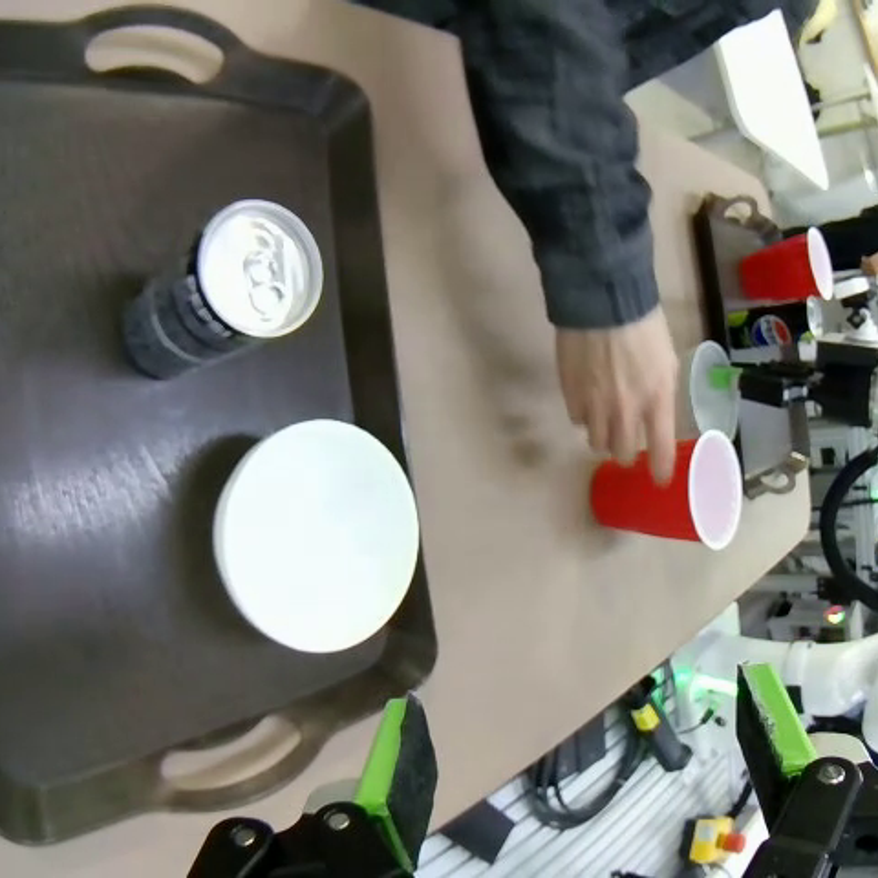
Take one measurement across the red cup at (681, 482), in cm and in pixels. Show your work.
Actual size ≈ 13.1 cm
Endpoints: (601, 466), (742, 495)
Size in pixels = √((742 − 601)² + (495 − 466)²) = 144 px
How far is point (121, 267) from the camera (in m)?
0.29
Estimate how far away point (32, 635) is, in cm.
24.3
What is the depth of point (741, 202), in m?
0.87
